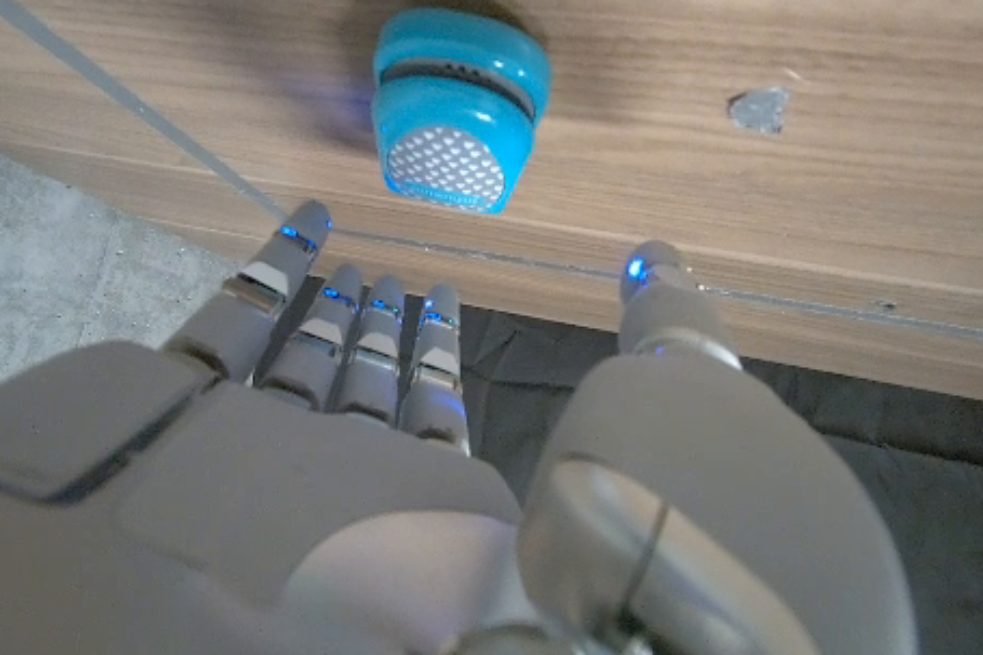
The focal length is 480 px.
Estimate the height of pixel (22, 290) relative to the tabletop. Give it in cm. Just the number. 9.3
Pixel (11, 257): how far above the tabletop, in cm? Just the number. 7.0
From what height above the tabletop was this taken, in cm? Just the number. 9.4
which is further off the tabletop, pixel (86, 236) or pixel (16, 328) pixel (16, 328)
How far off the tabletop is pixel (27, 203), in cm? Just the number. 2.5
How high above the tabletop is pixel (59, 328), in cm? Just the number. 11.8
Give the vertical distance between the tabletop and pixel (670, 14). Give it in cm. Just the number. 0.0
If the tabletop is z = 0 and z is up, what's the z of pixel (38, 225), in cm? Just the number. 3.9
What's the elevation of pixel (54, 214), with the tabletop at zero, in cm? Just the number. 2.5
